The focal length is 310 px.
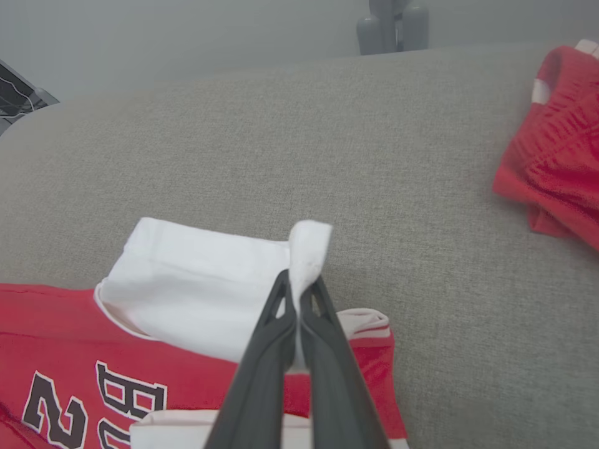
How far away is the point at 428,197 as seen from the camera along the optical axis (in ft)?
0.648

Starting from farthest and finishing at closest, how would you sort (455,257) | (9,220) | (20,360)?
1. (9,220)
2. (20,360)
3. (455,257)

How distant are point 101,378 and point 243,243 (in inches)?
6.99

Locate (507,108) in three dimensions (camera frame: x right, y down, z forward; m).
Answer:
(0.145, -0.081, 0.213)

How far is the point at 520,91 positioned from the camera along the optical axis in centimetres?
21.8

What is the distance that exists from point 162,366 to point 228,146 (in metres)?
0.188

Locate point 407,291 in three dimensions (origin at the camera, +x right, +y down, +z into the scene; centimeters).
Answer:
(6.2, 3.8, 17.6)

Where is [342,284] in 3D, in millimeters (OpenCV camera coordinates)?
(26, 37, 189)

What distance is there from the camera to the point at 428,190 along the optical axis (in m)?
0.200

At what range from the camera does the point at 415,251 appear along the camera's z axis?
0.184 m

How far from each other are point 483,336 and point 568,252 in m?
0.064

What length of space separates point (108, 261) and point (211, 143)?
0.463 feet

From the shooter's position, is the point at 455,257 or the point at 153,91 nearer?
the point at 455,257

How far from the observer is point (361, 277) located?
0.614ft

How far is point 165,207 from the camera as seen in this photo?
270mm

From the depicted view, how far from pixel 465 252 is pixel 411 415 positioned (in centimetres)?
9.1

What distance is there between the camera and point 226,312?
131mm

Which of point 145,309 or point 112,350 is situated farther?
point 112,350

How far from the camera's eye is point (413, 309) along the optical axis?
172 millimetres

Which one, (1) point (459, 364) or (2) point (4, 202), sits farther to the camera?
(2) point (4, 202)

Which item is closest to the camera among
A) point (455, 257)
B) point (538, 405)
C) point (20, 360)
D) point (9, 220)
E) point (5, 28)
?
point (538, 405)

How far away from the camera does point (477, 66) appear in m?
0.244

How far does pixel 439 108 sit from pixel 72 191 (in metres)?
0.378
